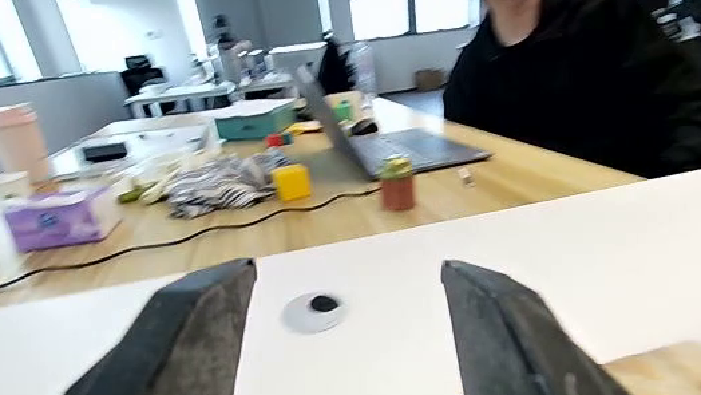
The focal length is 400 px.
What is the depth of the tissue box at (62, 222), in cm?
59.2
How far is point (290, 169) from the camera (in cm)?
66.7
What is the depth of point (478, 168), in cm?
70.3
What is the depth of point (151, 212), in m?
0.684
